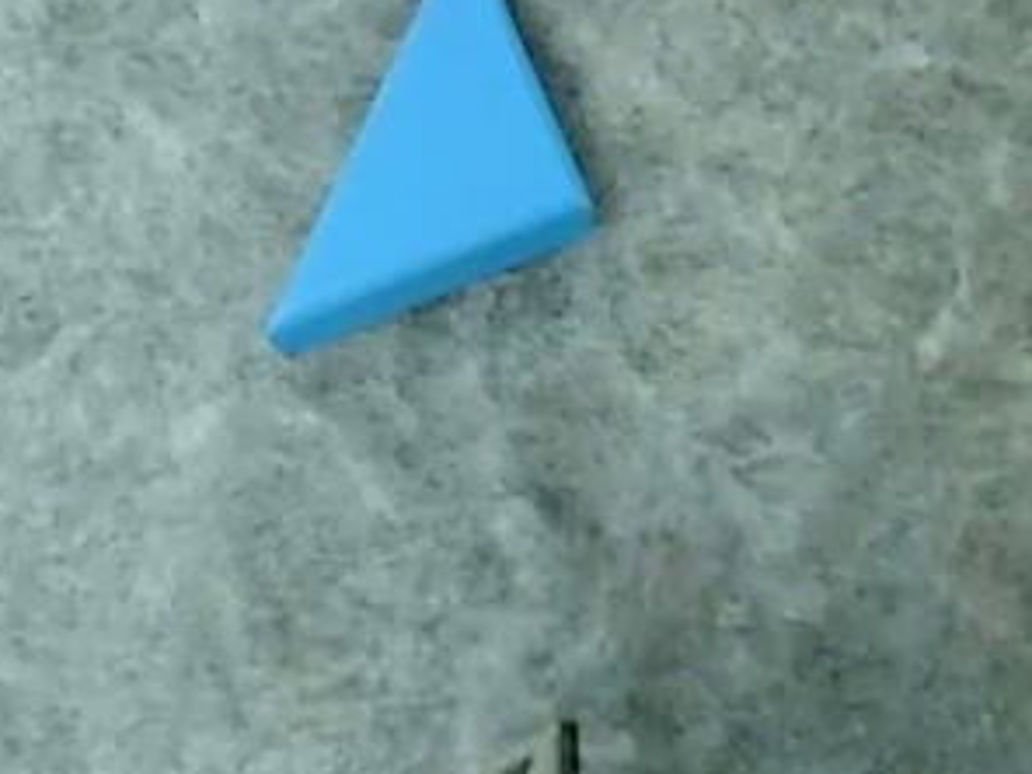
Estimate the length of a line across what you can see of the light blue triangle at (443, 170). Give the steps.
Real span ≈ 2.4 cm
Edges: (356, 130), (580, 235)
Span in the image = √((580 - 356)² + (235 - 130)²) = 247 px
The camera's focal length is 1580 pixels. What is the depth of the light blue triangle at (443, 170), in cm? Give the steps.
Distance from the camera = focal length · real span / span in the image = 1580 · 2.4 / 247 = 15.4 cm
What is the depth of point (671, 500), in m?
0.150
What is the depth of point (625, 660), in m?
0.147
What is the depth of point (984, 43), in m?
0.155
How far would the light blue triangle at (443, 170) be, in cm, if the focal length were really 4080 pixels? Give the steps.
Distance from the camera = focal length · real span / span in the image = 4080 · 2.4 / 247 = 39.6 cm
